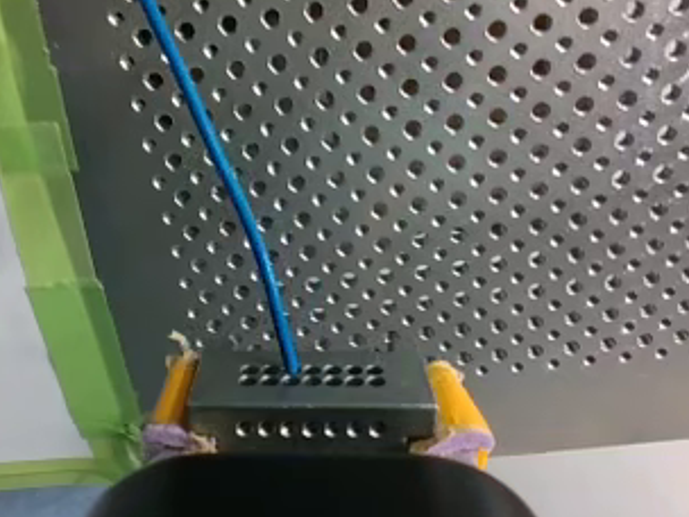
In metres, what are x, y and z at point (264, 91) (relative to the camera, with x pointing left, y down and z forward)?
(0.037, -0.077, 0.317)

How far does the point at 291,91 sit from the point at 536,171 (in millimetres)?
122

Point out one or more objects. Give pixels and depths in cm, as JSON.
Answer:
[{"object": "connector", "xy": [313, 422], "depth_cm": 10.3}]

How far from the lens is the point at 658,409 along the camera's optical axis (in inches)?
15.56

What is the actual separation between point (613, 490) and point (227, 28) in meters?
0.347

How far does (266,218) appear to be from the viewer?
1.137 feet

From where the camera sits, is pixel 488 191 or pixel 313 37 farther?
pixel 488 191

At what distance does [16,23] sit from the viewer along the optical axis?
298mm

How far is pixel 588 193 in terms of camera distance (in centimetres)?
33.8

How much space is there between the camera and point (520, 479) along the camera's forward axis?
16.45 inches

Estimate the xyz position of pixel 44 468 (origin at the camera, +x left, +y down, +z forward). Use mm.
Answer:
(188, 131, 416)

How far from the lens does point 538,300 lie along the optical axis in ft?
1.193

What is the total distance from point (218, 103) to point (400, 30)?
8.7 cm

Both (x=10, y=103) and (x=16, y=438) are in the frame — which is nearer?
(x=10, y=103)

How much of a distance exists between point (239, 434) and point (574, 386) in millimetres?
321

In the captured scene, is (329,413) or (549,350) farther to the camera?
(549,350)

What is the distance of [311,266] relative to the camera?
1.162 ft

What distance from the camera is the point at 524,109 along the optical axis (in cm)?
32.0
